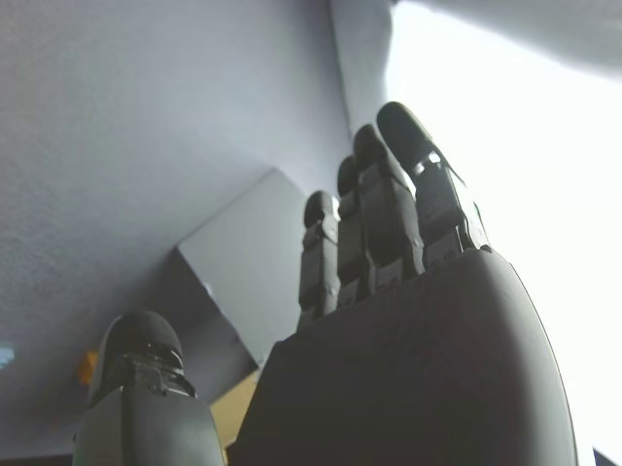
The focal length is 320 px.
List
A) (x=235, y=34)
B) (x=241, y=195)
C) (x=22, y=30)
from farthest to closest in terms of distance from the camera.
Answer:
(x=241, y=195), (x=235, y=34), (x=22, y=30)

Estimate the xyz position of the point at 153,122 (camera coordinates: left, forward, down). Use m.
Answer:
(0.143, 0.254, -0.100)

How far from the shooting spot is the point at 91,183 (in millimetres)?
252

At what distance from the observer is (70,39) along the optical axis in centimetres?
19.1

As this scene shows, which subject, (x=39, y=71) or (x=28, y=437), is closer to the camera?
(x=39, y=71)

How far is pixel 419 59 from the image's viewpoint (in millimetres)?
239

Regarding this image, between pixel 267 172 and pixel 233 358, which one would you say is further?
pixel 233 358

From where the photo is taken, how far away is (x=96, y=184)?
0.255 m

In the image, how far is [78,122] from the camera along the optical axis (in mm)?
221

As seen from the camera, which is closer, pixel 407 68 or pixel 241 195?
pixel 407 68

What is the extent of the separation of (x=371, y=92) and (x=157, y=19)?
7.40 inches

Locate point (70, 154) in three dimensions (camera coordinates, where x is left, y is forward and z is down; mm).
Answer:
(191, 230, -68)

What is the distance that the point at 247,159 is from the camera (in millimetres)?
338

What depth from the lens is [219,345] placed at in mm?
546

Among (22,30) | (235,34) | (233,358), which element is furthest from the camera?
(233,358)

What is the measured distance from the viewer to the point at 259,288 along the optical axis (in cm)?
30.2

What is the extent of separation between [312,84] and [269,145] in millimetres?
76

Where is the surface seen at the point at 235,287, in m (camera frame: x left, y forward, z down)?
(0.093, 0.307, 0.038)

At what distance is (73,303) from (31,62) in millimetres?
219

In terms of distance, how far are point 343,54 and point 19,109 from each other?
0.861 feet

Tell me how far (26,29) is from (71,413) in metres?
0.447

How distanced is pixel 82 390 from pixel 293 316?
327mm

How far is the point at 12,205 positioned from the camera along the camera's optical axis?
0.224 meters
